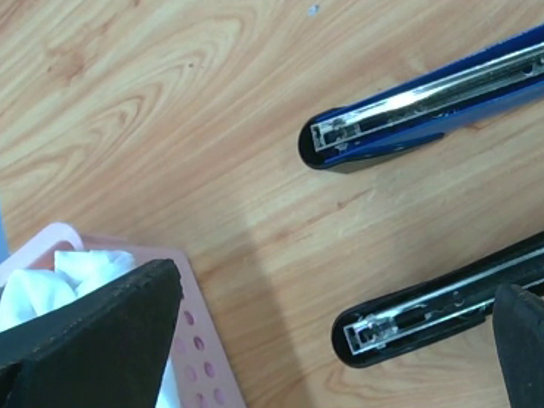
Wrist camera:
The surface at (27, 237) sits 433 mm from the camera.
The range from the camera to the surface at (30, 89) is 446 mm.
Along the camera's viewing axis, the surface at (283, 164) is 316 mm out.
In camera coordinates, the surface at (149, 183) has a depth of 372 mm.
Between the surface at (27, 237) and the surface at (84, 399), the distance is 361 mm.
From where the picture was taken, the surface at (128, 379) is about 121 mm away.
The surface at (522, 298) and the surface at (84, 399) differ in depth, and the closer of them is the surface at (84, 399).
